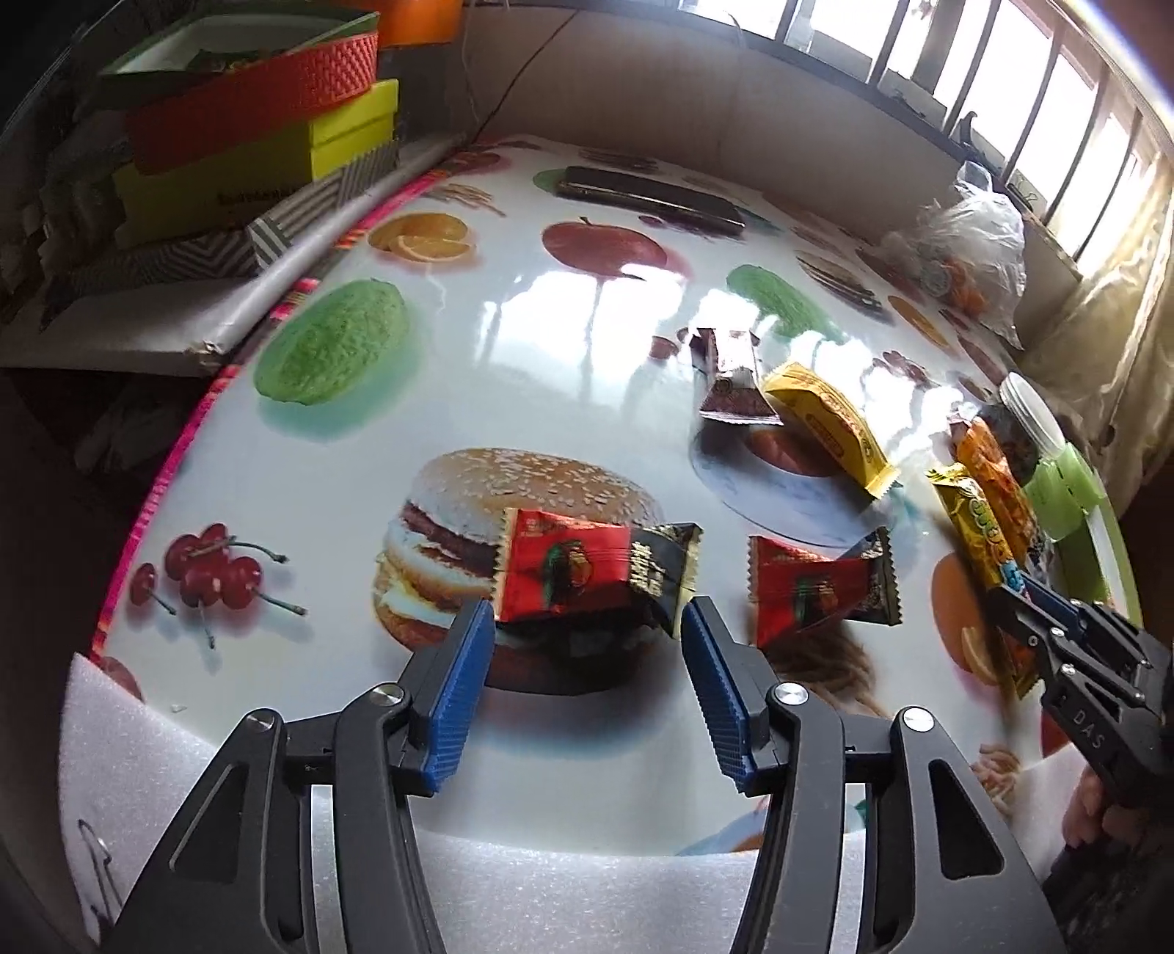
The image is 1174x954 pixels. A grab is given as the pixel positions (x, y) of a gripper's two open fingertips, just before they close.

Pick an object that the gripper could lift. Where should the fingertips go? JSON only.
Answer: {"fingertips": [[812, 531], [836, 657]]}

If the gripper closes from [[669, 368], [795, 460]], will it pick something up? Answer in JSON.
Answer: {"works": true}

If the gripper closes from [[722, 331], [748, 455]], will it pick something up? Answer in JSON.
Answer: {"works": true}

